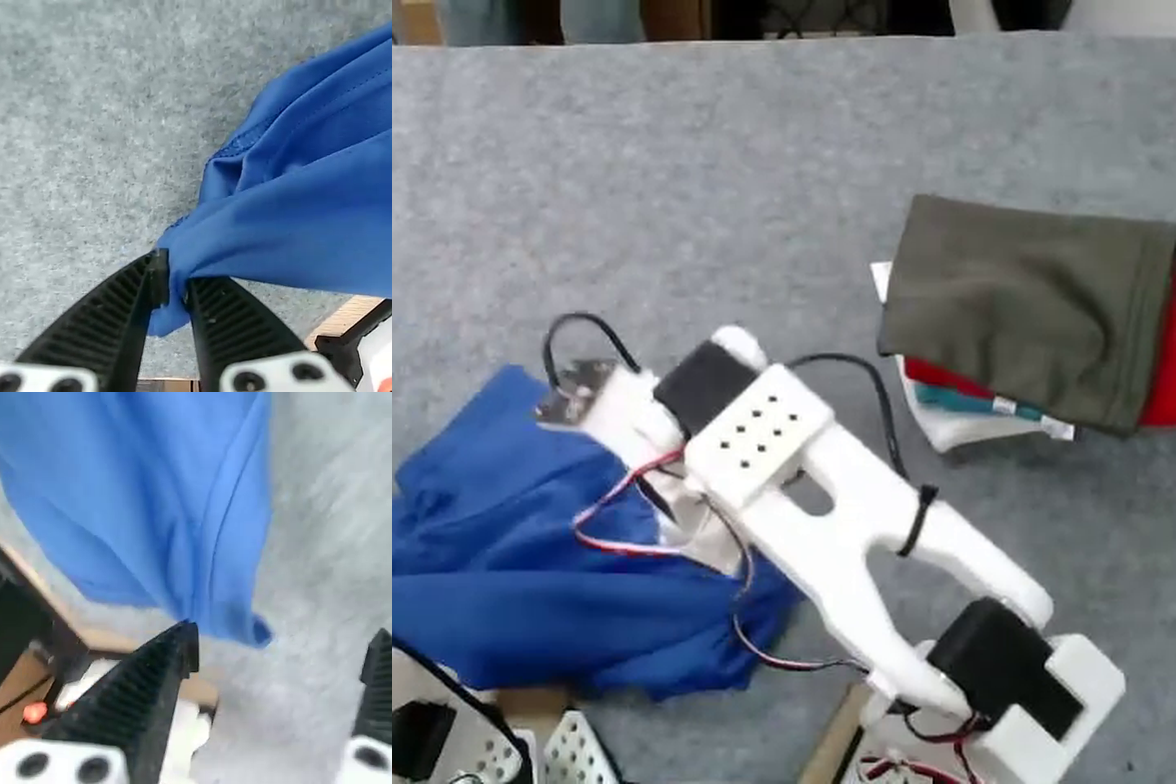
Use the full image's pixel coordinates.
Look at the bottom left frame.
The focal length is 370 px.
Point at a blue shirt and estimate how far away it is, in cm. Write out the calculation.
Location: (144, 490)
Edges: (21, 519), (269, 519)
Size in pixels = 269 − 21 = 248 px
Real size ≈ 12.5 cm
Distance = focal length × real size / size in pixels = 370 × 12.5 / 248 = 18.6 cm
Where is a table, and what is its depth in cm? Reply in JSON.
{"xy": [355, 514], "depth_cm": 17.9}
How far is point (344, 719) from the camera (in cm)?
26.9
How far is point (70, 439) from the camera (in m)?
0.159
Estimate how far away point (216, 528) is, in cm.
18.2
